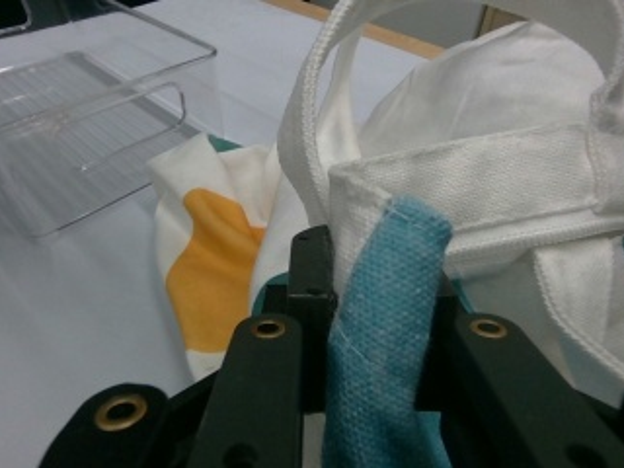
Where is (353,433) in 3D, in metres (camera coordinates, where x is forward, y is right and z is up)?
(0.071, 0.007, -0.034)

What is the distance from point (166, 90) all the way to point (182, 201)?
0.080 m

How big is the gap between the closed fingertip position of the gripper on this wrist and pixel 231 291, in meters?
0.130

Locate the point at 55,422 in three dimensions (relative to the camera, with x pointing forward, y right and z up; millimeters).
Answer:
(184, -112, -82)

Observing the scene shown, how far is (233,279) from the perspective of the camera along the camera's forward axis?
23.3 centimetres

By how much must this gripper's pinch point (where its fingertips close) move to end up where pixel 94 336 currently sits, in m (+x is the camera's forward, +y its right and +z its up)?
(0.103, -0.120, -0.045)

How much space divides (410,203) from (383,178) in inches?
0.74

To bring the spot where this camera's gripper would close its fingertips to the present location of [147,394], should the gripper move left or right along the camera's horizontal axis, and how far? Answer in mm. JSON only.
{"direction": "left", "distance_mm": 33}

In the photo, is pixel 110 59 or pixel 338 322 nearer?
pixel 338 322

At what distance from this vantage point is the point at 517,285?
0.093 metres

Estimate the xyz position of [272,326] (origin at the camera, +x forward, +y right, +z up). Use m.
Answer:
(0.075, -0.007, -0.016)

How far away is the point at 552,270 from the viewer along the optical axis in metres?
0.090

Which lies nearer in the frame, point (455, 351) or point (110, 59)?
point (455, 351)

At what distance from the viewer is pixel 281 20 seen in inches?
21.81

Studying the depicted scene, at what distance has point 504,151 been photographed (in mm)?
91

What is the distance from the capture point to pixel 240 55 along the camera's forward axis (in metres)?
0.468

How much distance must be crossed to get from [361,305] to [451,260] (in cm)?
2.9

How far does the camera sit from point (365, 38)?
20.45 inches

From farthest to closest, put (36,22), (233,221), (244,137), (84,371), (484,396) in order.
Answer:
(36,22) → (244,137) → (233,221) → (84,371) → (484,396)

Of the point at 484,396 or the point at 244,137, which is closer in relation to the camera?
the point at 484,396

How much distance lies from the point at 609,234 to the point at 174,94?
0.873 ft

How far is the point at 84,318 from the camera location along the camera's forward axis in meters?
0.222

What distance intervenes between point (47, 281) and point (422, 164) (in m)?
0.230

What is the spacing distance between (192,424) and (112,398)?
0.044ft

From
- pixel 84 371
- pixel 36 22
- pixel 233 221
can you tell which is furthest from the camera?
pixel 36 22

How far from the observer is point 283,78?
429 millimetres

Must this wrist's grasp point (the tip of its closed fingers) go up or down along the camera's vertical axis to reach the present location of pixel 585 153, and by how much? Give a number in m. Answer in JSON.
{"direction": "up", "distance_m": 0.024}
